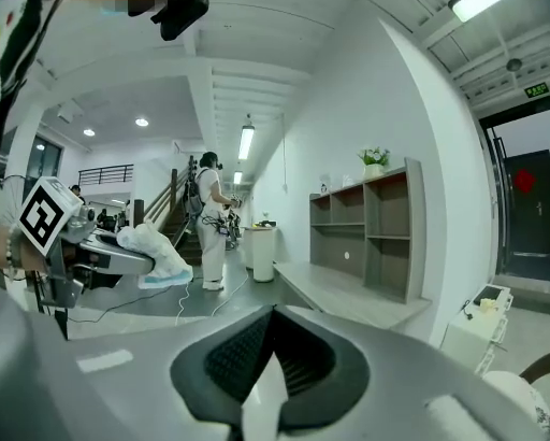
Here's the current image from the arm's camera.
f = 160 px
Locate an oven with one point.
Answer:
I can't tell, because I don't see any oven.
The surface at column 257, row 85 further away than the surface at column 381, row 97?
Answer:
Yes.
Tell me the distance from the viewpoint to the surface at column 230, row 95. (Unit: centimeters) Tell me briefly.
Answer:
198 cm or so.
What distance separates the person at column 212, row 219 from the surface at column 294, row 151, in centimeters? Tell me briefly.
Answer:
Around 133 cm.
